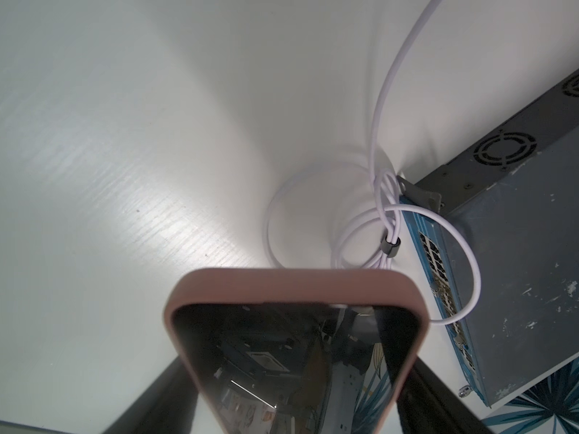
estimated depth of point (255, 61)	14cm.
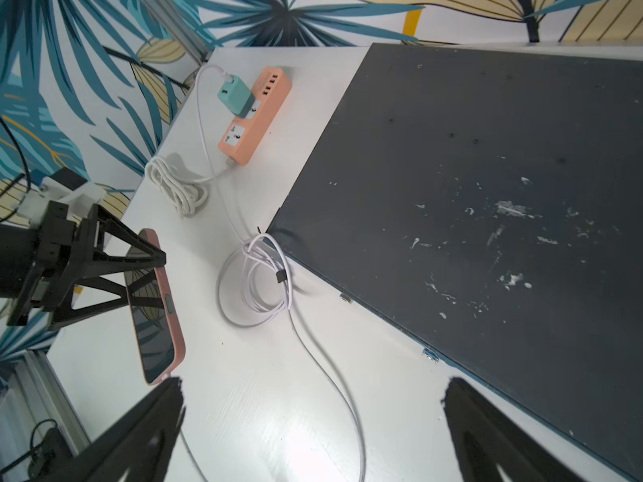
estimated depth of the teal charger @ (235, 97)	41cm.
